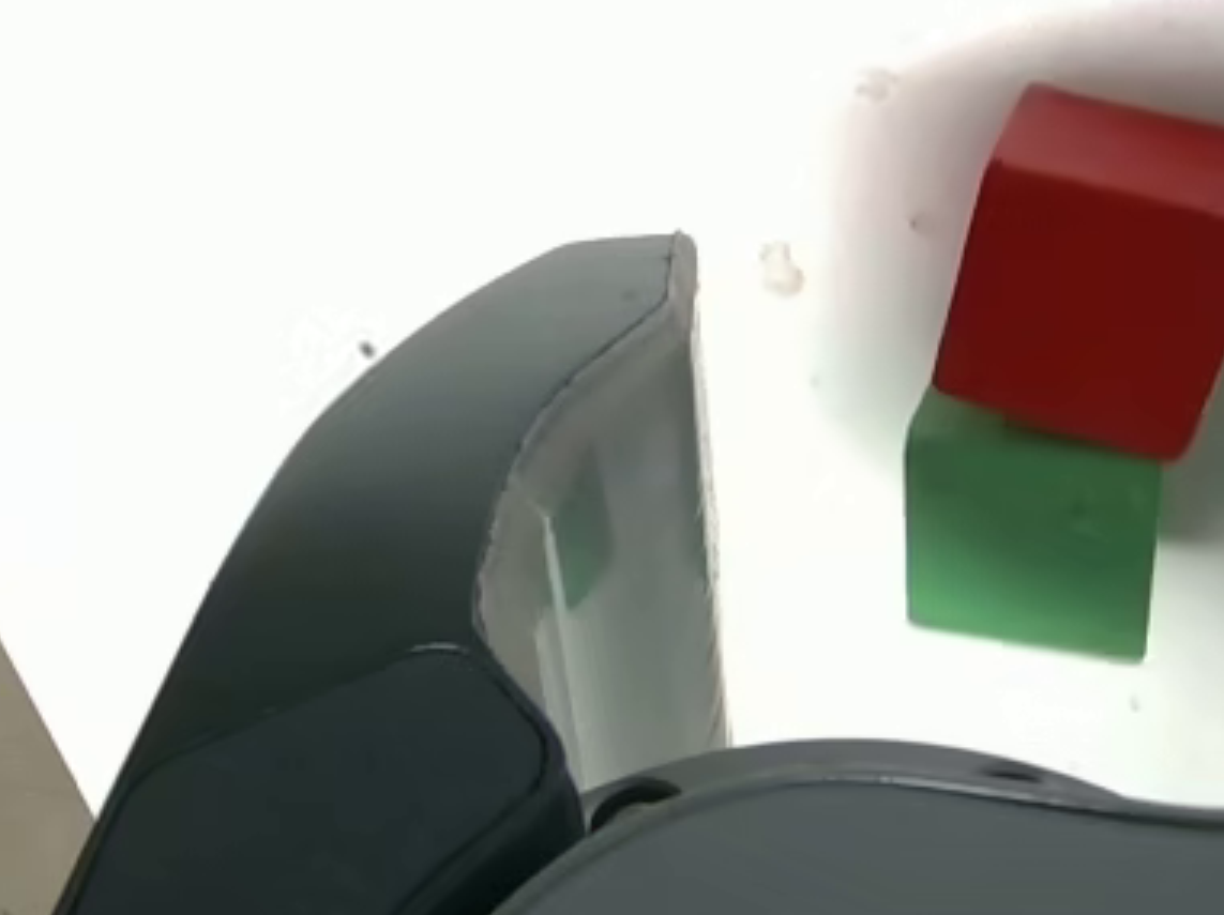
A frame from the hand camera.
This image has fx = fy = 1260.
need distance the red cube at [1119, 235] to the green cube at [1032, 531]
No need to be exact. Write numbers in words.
five centimetres
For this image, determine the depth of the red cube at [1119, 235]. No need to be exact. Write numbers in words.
eighteen centimetres
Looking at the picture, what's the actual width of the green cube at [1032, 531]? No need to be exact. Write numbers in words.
four centimetres
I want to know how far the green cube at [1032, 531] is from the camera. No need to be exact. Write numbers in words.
twenty centimetres
